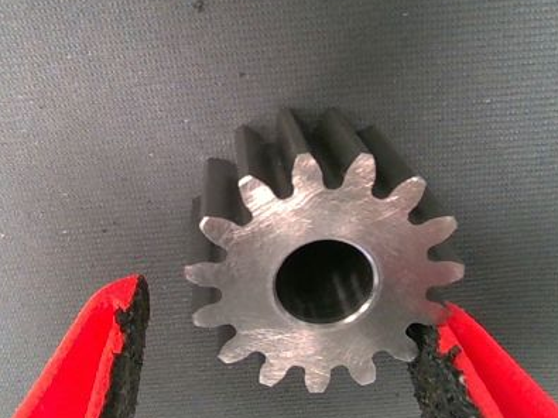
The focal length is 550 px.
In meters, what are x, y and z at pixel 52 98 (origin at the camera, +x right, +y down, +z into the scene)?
(-0.039, -0.019, 0.091)

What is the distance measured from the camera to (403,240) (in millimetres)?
83

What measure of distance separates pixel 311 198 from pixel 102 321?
0.04 meters

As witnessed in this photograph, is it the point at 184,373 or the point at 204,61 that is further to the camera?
the point at 184,373

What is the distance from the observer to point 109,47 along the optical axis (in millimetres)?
88

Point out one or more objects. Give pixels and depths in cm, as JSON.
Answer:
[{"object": "silvery planetary gear", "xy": [324, 271], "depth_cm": 9.4}]

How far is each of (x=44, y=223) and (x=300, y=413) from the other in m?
0.07

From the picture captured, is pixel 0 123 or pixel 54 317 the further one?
pixel 54 317

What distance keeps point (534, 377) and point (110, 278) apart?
9.8cm

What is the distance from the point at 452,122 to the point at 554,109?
18mm

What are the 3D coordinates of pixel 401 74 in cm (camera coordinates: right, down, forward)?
(2.1, -2.3, 9.6)

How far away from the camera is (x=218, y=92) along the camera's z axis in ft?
0.31

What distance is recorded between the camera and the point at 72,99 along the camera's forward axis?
92 millimetres

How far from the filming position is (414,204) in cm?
8.1

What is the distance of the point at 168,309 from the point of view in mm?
114

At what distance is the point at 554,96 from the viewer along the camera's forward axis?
0.331 feet

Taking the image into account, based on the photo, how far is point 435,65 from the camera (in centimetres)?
9.6
